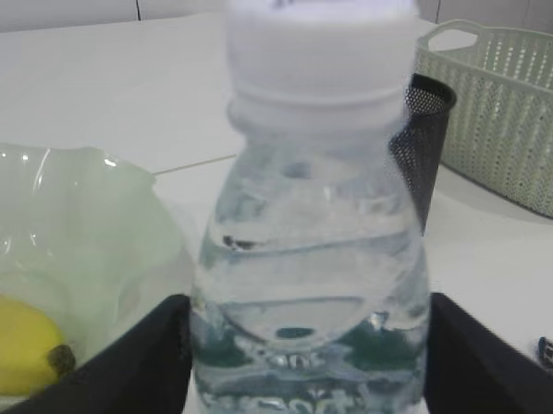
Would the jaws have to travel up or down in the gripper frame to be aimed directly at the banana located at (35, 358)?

down

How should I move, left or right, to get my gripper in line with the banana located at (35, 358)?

left

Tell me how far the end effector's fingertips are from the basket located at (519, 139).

0.302 m

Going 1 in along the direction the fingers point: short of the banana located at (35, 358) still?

yes

